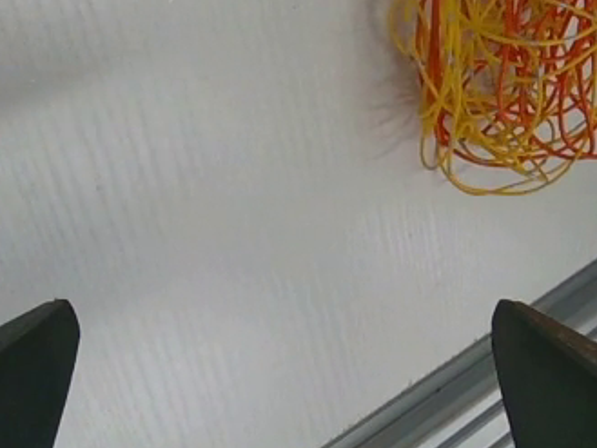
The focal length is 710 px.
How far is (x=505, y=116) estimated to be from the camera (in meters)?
0.273

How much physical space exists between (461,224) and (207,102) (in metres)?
0.142

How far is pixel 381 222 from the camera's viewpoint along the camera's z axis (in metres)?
0.285

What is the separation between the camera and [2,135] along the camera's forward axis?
188mm

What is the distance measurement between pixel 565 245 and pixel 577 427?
285 millimetres

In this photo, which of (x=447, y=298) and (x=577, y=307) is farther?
(x=577, y=307)

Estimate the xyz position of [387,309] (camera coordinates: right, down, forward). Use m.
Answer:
(0.038, 0.036, 0.305)

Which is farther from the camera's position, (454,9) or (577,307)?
(577,307)

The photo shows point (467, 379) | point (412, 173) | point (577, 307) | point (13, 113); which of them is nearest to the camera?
point (13, 113)

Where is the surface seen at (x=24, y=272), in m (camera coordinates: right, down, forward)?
(-0.079, 0.014, 0.204)

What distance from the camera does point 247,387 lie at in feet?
0.889

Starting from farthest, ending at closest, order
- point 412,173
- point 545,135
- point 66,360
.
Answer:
1. point 545,135
2. point 412,173
3. point 66,360

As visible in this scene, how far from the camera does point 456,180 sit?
30.4 cm

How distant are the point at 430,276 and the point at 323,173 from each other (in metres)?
0.086

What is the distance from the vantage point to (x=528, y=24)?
0.260 meters

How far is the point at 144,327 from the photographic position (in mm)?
234

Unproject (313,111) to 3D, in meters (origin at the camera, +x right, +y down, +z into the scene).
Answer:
(0.005, -0.039, 0.247)

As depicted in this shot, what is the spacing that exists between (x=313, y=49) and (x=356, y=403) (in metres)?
0.158

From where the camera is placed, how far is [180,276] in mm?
237

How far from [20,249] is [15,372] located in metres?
0.092

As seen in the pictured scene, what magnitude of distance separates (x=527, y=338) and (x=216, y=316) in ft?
0.461

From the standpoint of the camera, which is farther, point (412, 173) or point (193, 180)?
point (412, 173)

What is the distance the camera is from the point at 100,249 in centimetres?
21.6
